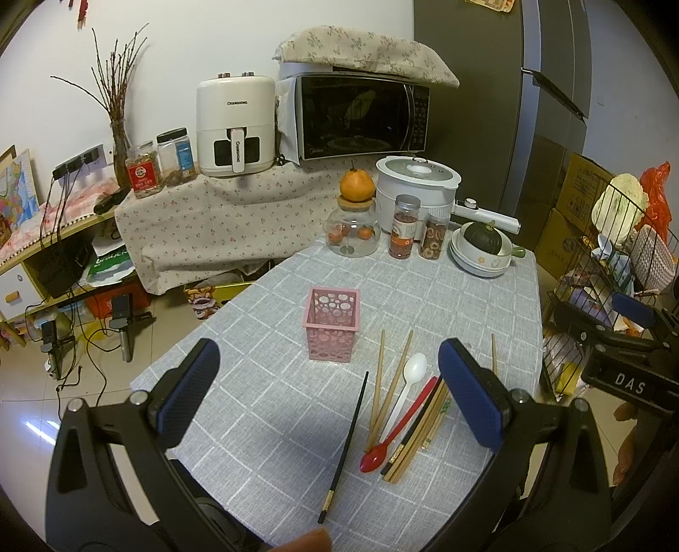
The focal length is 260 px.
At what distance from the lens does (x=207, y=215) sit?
683mm

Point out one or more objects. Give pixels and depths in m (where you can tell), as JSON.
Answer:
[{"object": "white spoon", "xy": [405, 389], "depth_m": 0.355}, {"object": "red spoon", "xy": [397, 431], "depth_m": 0.308}, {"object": "pink perforated utensil holder", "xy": [332, 323]}, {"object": "black chopstick", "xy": [346, 446], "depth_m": 0.292}]

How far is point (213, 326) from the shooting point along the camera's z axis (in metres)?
0.455

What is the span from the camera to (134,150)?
1.666 ft

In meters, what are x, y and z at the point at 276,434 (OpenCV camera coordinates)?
(-0.072, 0.233, 0.307)

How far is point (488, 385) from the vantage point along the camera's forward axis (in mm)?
72

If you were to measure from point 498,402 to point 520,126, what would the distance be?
35.51 inches

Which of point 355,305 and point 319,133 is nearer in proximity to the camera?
point 355,305

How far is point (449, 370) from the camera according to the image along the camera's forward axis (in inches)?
3.86

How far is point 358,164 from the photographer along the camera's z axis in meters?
0.789

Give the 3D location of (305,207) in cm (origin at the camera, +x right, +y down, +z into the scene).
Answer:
(-7.2, -19.2, 80.8)

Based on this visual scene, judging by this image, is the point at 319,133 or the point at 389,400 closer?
the point at 389,400

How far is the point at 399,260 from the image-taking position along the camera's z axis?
61.6 centimetres

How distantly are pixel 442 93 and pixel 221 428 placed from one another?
121.8 cm

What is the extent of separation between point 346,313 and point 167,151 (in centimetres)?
63.4

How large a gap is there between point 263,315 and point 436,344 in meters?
0.326

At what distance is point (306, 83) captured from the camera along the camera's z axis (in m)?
0.541

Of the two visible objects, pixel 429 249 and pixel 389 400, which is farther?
pixel 429 249
